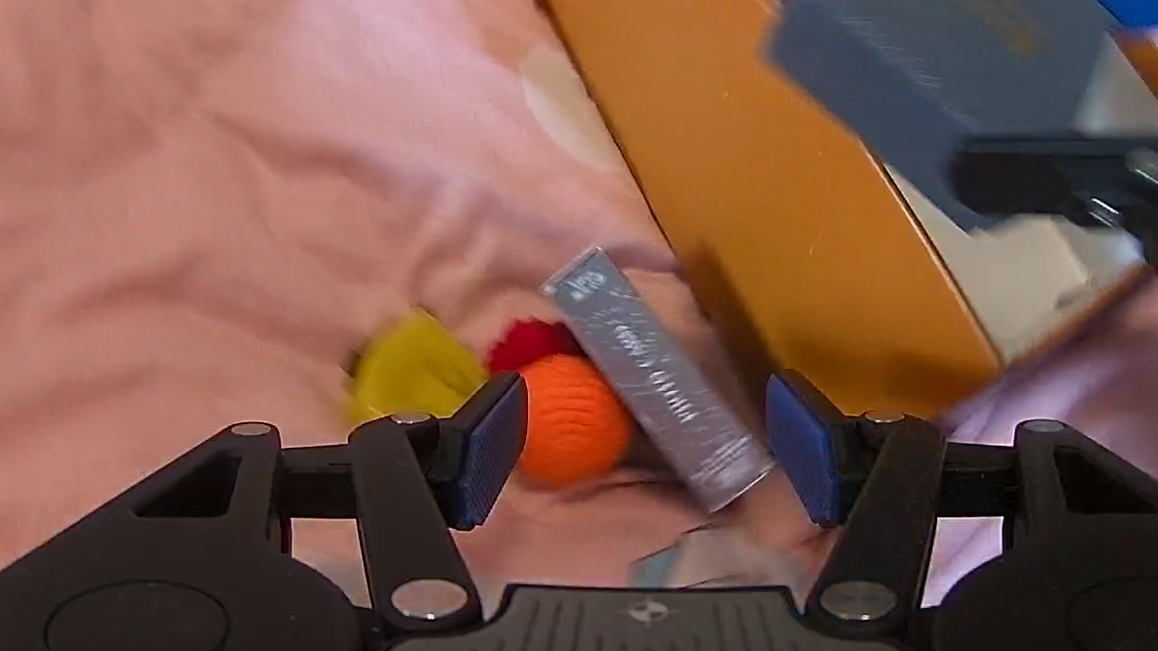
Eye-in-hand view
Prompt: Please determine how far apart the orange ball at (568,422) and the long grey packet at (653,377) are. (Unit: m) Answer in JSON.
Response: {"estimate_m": 0.029}

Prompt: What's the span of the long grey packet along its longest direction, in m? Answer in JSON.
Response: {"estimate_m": 0.087}

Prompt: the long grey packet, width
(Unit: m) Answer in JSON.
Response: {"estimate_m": 0.024}

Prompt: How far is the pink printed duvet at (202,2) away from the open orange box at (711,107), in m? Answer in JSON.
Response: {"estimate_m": 0.225}

